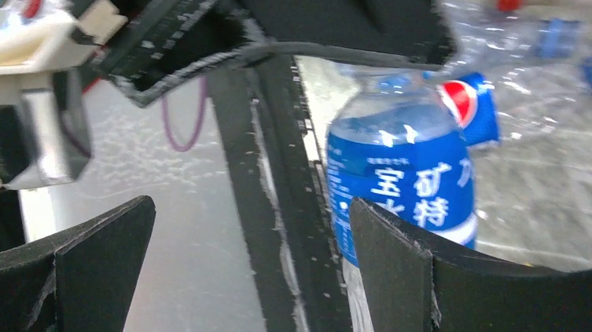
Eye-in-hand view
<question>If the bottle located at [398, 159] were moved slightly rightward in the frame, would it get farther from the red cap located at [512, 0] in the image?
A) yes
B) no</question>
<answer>B</answer>
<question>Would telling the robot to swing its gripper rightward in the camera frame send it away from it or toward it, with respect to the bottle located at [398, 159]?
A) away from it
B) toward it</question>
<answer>B</answer>
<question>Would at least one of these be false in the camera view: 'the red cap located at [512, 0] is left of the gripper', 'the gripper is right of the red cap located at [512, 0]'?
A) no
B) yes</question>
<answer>B</answer>
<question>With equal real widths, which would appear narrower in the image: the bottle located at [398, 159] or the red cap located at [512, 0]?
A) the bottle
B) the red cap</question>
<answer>B</answer>
